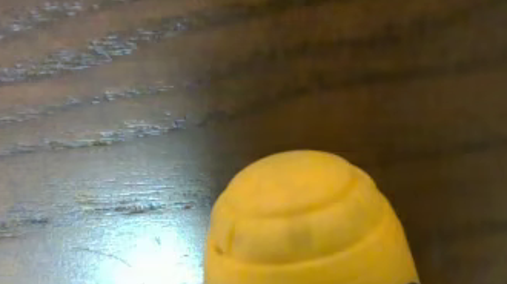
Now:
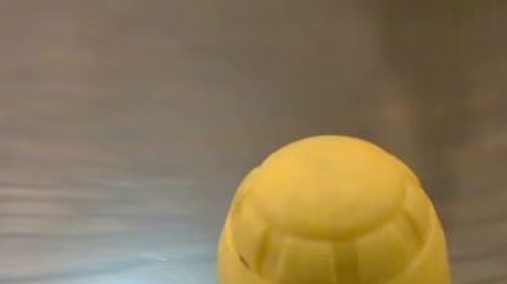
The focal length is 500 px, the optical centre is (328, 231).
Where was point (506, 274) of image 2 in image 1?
out of view
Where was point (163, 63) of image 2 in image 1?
out of view
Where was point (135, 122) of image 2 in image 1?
out of view
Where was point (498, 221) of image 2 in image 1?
out of view
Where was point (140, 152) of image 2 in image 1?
out of view
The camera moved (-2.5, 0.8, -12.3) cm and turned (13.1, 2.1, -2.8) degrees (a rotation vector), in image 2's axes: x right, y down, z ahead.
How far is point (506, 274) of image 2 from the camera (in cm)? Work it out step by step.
In image 1: out of view, so can't triangulate
Depth ≈ 20.6 cm
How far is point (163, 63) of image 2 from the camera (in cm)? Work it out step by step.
In image 1: out of view, so can't triangulate
Depth ≈ 18.6 cm
